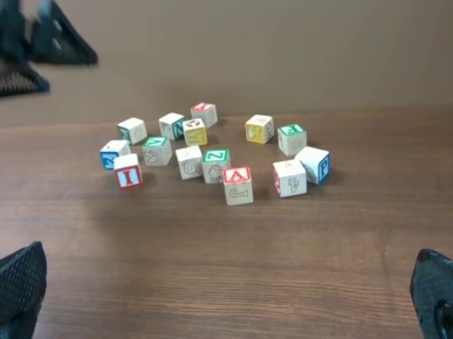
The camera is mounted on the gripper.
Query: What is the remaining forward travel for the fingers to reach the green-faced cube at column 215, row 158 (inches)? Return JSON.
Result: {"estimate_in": 13.1}
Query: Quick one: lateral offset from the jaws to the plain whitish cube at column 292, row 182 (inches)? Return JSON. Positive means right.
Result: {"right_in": 2.6}
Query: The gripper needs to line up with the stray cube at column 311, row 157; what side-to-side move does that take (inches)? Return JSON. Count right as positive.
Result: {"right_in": 3.7}
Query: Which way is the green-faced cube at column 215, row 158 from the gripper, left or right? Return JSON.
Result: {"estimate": "left"}
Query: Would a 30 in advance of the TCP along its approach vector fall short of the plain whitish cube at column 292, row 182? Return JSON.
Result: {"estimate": false}
